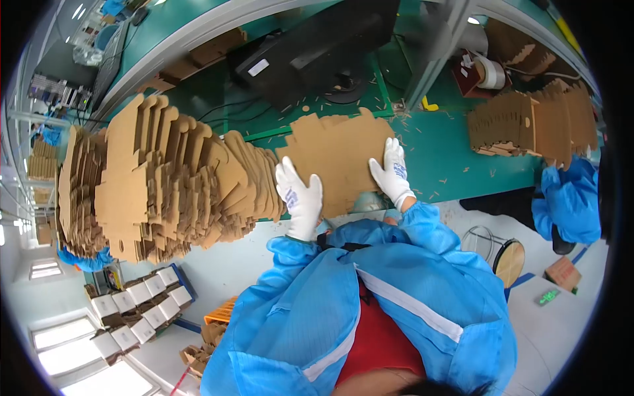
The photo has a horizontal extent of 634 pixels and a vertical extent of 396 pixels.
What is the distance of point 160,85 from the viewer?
2.381 ft

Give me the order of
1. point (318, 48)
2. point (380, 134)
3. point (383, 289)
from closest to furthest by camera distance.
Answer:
point (383, 289) < point (318, 48) < point (380, 134)

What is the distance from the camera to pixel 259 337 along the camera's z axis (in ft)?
0.612

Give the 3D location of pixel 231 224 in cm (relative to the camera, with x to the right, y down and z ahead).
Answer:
(-19.1, 8.3, 51.7)

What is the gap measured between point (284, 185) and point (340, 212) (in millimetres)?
166

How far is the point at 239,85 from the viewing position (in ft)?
2.311

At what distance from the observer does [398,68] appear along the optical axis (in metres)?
0.566

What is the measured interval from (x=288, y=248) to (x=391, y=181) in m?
0.256

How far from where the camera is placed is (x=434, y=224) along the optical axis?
33.3 cm

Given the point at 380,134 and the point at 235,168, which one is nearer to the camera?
the point at 235,168

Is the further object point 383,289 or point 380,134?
point 380,134

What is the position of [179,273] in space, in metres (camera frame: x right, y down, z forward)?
(-1.268, 0.824, 1.694)

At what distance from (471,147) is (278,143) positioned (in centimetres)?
67.3

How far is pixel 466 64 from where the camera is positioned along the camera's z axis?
0.378m

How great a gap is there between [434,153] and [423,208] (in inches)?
11.69

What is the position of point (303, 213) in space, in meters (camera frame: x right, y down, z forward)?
(0.001, 0.040, 0.396)

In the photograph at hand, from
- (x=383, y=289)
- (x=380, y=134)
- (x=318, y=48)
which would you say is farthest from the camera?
(x=380, y=134)

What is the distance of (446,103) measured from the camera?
52.9 centimetres

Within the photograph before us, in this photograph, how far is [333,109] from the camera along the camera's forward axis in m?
0.626

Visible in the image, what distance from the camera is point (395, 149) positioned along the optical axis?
46.0 cm

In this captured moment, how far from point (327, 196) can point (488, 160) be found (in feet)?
1.981

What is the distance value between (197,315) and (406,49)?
2705 mm
